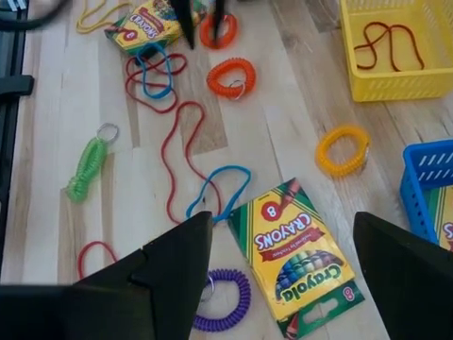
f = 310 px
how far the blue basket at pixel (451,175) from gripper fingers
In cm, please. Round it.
22 cm.
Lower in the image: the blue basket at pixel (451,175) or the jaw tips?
The jaw tips.
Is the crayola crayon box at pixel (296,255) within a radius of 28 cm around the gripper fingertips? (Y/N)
Y.
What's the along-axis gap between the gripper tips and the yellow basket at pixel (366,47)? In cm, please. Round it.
27 cm.
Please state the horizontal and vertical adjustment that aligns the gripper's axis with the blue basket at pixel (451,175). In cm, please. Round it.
Right 16 cm, down 4 cm.
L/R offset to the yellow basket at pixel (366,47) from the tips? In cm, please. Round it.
Right 11 cm.
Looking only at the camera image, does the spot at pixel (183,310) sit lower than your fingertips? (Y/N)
Y.
